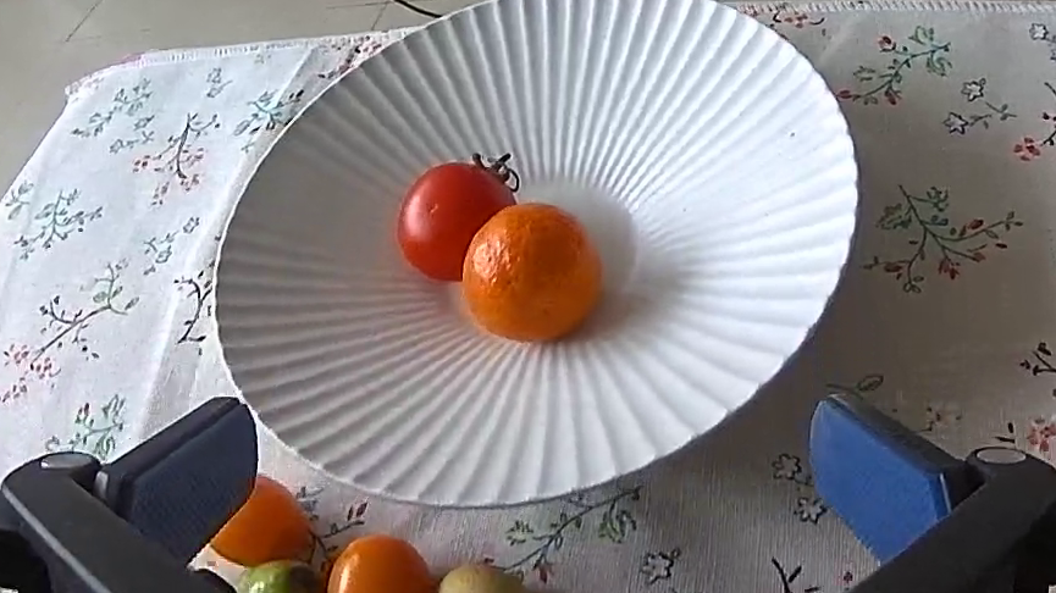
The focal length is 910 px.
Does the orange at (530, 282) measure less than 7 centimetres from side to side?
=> yep
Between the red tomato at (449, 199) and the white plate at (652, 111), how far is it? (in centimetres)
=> 7.9 centimetres
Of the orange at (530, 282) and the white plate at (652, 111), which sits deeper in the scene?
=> the white plate
